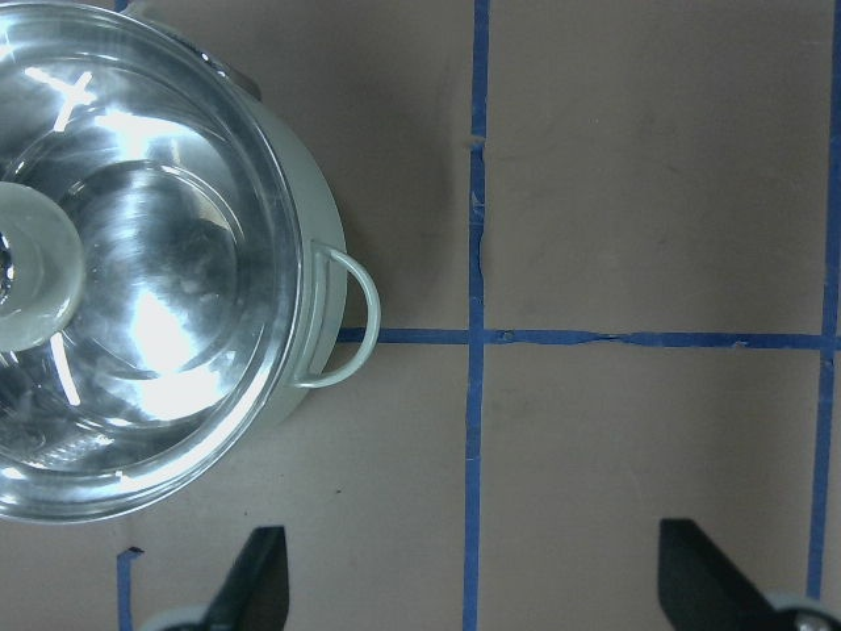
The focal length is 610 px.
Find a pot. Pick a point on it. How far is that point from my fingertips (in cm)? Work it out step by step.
Where the fingertips would meet: at (469, 539), depth ≈ 16.0 cm
Pot: at (176, 266), depth ≈ 35.8 cm
Forward = object depth - fingertip depth = 35.8 - 16.0 = 19.8 cm
Right of the fingertips ≈ -15.9 cm
Down from the fingertips ≈ -8.7 cm
Distance = √(forward² + right² + down²) = √(19.8² + (-15.9)² + (-8.7)²) = 26.8 cm
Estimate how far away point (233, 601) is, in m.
0.112
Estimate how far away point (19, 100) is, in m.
0.312
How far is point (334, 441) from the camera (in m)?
0.417
